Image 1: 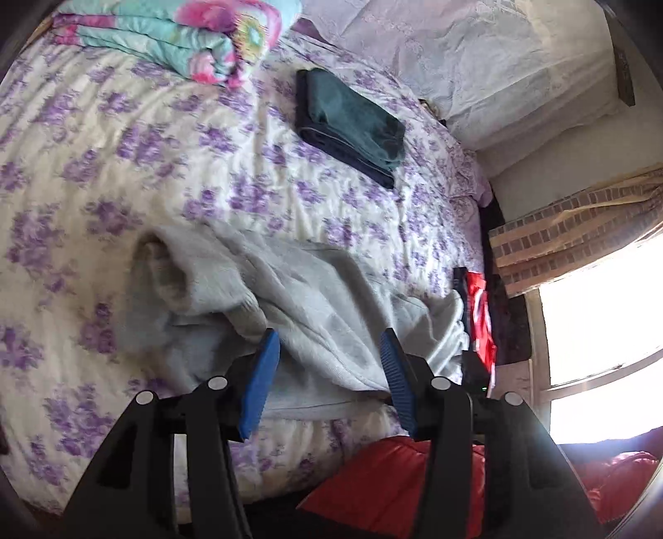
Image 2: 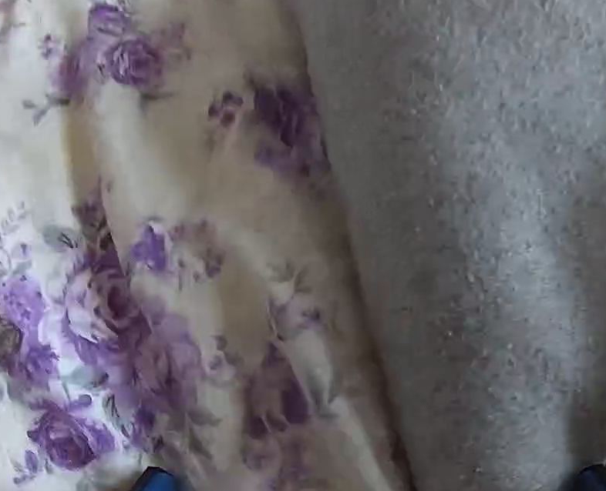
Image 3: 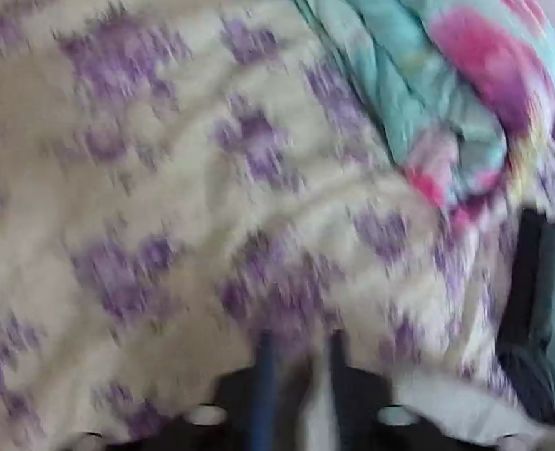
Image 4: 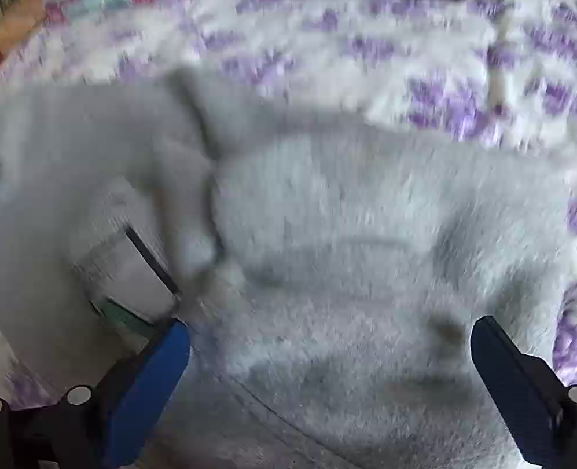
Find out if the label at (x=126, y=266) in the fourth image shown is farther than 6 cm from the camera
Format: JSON {"value": true}
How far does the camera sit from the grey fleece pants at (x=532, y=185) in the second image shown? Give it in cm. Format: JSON {"value_cm": 10.0}
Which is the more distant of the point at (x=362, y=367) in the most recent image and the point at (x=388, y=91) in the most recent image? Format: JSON {"value": "point at (x=388, y=91) in the most recent image"}
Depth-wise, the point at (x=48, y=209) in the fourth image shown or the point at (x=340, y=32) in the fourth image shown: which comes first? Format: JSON {"value": "point at (x=48, y=209) in the fourth image shown"}
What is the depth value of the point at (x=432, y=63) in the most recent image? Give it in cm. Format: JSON {"value_cm": 22.3}
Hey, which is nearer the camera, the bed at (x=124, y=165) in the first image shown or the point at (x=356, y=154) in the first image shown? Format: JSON {"value": "bed at (x=124, y=165) in the first image shown"}
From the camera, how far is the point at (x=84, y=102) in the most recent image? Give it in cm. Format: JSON {"value_cm": 21.6}
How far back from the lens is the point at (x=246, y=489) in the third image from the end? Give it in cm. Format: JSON {"value_cm": 9.3}
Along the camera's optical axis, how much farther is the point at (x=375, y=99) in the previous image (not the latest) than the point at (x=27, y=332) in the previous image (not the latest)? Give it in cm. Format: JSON {"value_cm": 14.3}
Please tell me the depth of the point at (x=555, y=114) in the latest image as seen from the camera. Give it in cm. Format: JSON {"value_cm": 18.0}
